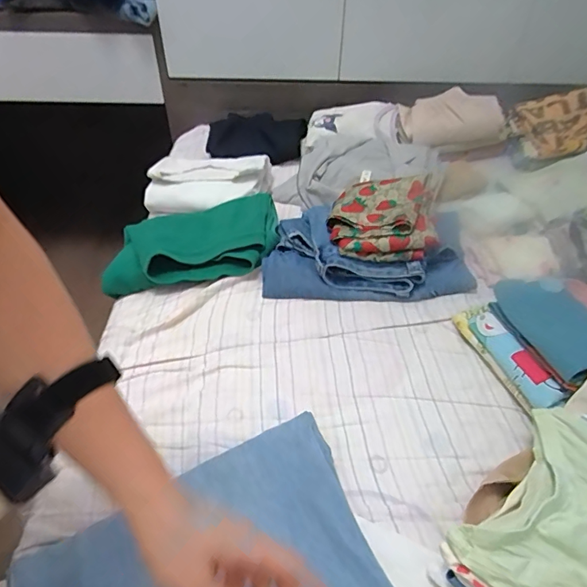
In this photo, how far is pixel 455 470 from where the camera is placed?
522 mm

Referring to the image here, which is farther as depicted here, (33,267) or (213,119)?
(213,119)

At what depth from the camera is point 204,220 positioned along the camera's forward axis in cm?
84.7

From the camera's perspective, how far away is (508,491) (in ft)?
1.520

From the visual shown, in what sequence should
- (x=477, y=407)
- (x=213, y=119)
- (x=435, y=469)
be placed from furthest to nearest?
1. (x=213, y=119)
2. (x=477, y=407)
3. (x=435, y=469)

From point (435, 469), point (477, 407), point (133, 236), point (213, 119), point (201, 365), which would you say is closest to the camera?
point (435, 469)

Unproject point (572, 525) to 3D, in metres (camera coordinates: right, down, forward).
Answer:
(0.244, 0.203, 0.401)

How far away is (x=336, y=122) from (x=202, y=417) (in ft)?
2.367

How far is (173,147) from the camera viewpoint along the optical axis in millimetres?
1083

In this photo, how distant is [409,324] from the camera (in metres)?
0.684

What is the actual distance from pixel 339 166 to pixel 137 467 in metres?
0.712

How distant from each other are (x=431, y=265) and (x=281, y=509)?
44.7cm

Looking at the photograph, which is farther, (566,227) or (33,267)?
(566,227)

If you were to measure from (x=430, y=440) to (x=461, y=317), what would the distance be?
0.199 meters

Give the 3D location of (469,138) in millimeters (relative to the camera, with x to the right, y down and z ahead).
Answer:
(389, -344, 1013)

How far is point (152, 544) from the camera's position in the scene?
0.286 m

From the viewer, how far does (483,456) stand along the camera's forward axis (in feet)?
1.723

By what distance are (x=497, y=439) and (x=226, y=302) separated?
43.2 centimetres

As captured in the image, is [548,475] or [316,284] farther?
[316,284]

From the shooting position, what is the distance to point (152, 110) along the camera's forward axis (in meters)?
1.123

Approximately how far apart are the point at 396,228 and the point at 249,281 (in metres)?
0.250

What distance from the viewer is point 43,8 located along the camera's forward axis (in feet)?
3.177

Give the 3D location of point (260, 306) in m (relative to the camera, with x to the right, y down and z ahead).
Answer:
(-0.052, 0.021, 0.725)
